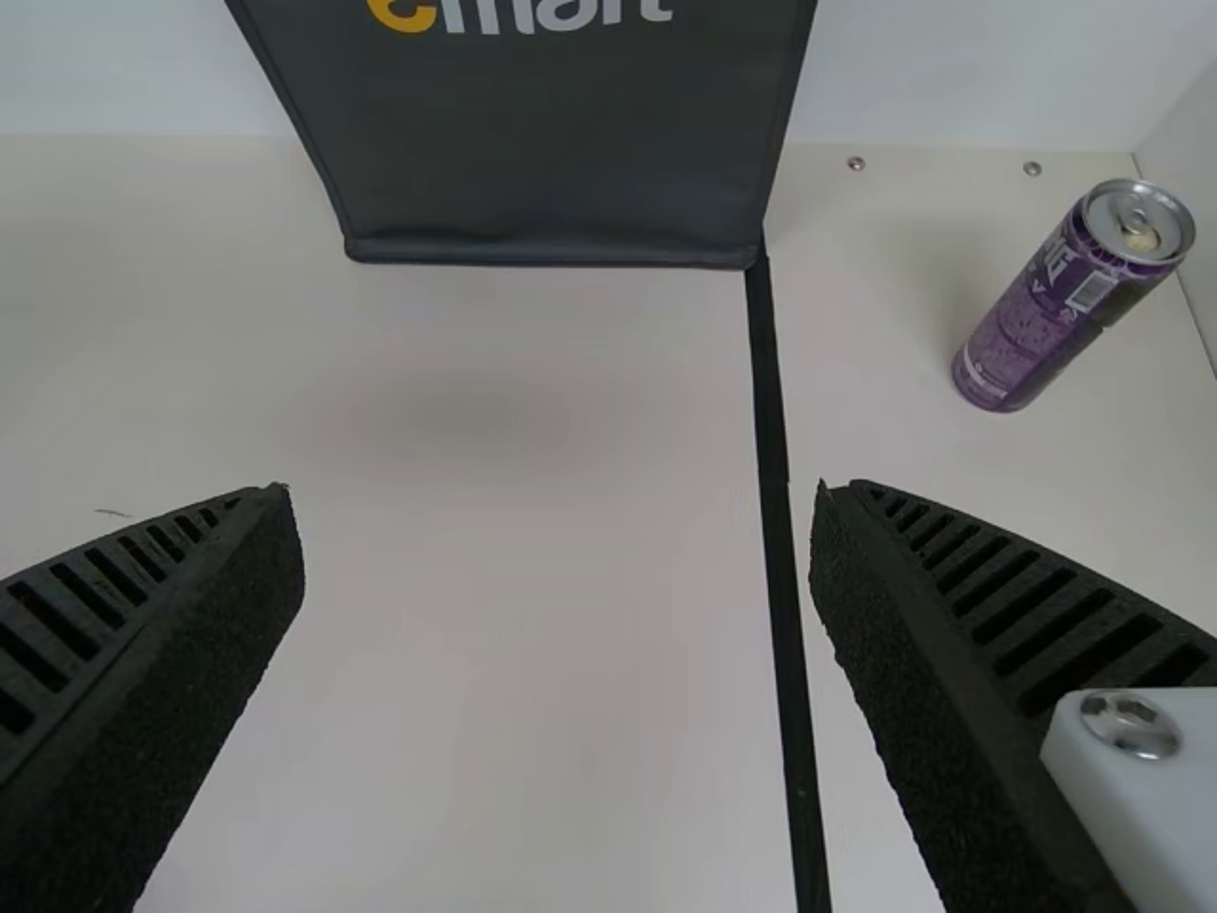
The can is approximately 53 mm in width.
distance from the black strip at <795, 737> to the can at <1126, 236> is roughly 308 mm
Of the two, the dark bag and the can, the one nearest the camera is the can.
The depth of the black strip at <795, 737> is 406 mm.
